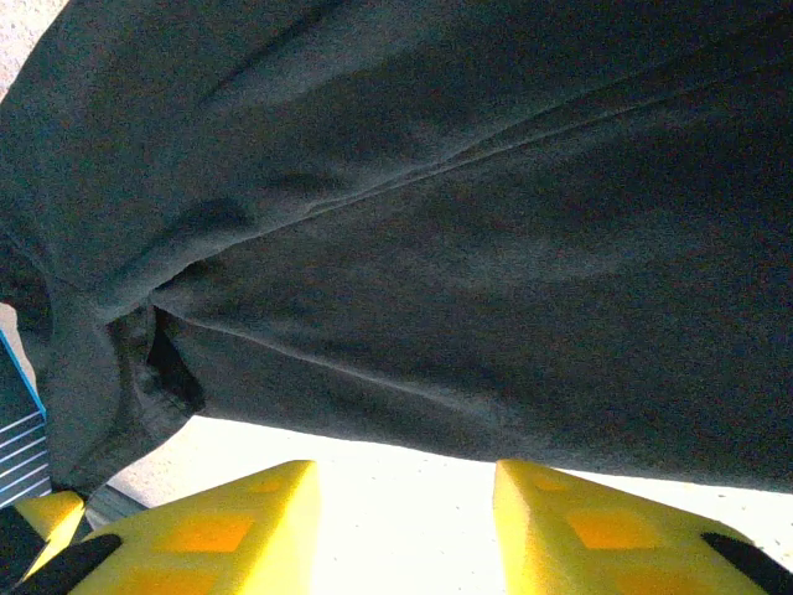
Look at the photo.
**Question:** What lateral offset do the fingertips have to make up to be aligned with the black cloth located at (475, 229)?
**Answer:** 2.2 cm to the right

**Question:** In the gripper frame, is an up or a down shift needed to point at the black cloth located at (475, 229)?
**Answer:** up

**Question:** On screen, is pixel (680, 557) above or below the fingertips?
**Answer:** below

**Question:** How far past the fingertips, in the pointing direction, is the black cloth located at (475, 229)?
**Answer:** 7.6 cm

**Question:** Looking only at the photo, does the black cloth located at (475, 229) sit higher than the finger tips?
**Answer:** yes

